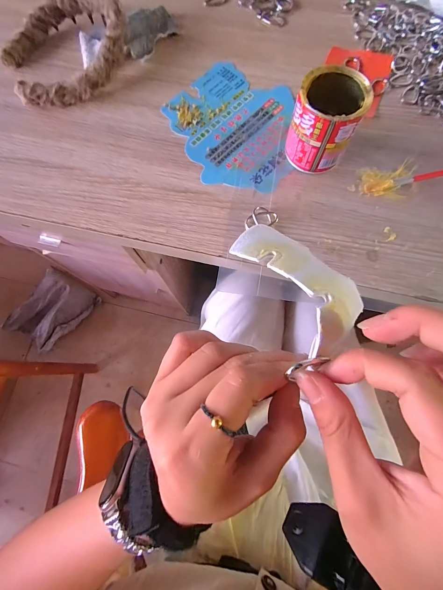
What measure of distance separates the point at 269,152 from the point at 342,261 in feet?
0.487

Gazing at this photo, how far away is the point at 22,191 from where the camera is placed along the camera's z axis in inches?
12.10

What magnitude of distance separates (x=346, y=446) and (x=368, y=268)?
212mm

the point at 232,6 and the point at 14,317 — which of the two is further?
the point at 14,317

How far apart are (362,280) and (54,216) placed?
32.8cm

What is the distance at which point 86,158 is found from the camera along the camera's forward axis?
12.31 inches

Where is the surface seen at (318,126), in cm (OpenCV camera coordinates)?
(8.9, -15.4, 25.1)

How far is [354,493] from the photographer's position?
0.356 ft

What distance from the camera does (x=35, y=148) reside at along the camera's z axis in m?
0.320

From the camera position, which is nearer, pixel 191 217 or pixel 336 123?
pixel 336 123

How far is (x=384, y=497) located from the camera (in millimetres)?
105

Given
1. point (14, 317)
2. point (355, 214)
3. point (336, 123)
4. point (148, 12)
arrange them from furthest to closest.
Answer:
point (14, 317)
point (148, 12)
point (355, 214)
point (336, 123)

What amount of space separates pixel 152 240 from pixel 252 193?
0.396ft

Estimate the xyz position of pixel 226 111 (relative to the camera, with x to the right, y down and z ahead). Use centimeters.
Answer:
(0.6, -22.0, 32.8)

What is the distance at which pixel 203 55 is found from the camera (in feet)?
1.154

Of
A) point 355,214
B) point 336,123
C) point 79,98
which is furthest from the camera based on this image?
point 79,98

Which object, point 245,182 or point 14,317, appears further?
point 14,317

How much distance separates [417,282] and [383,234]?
59 millimetres

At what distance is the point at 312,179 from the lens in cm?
30.6

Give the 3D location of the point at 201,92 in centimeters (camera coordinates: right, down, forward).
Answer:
(-2.5, -24.8, 33.5)

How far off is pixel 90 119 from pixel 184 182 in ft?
0.481

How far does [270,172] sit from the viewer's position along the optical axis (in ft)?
1.007

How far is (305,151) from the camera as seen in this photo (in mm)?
280
